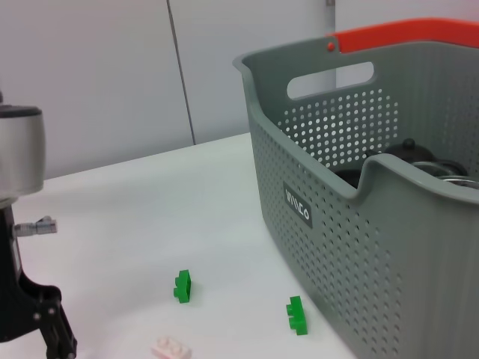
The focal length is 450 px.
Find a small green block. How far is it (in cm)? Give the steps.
Location: (182, 291)
Endpoints: (182, 271), (182, 303)
Size in the image = 303 - 271 = 32 px
Actual size: about 3.2 cm
Distance = focal length * actual size / size in the image = 450 * 3.2 / 32 = 45.0 cm
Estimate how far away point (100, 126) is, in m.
0.73
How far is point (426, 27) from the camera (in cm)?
51.7
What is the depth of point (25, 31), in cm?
64.1
